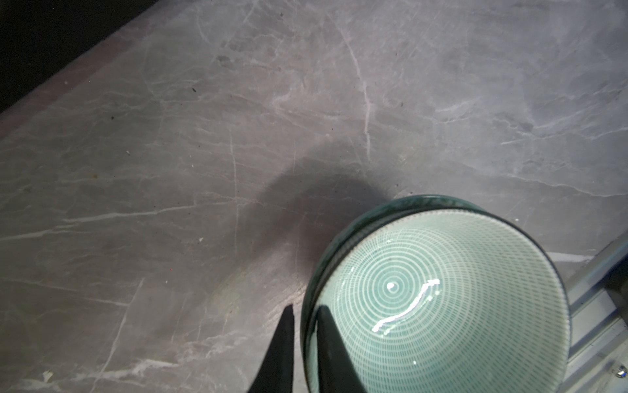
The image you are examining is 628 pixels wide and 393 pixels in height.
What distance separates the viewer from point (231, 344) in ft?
0.521

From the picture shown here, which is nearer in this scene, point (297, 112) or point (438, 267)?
point (438, 267)

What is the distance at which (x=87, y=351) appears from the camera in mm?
152

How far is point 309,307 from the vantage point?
9.0cm

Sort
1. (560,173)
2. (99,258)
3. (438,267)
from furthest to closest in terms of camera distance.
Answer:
(560,173)
(99,258)
(438,267)

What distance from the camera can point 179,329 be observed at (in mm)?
155

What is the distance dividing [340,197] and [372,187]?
2.4 cm

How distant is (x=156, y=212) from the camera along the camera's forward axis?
14.8 centimetres

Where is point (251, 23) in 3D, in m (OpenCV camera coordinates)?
(-0.035, -0.102, 0.143)

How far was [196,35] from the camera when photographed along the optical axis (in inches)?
5.54

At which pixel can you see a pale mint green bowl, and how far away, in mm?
[442, 299], 125 mm

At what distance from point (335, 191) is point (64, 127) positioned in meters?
0.179

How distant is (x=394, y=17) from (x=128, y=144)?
19.4 cm

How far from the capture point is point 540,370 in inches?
3.61

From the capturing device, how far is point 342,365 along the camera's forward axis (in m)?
0.063

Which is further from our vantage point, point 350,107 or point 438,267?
point 350,107

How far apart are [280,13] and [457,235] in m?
0.162

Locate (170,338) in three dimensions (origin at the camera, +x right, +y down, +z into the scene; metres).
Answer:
(-0.095, 0.097, 0.155)
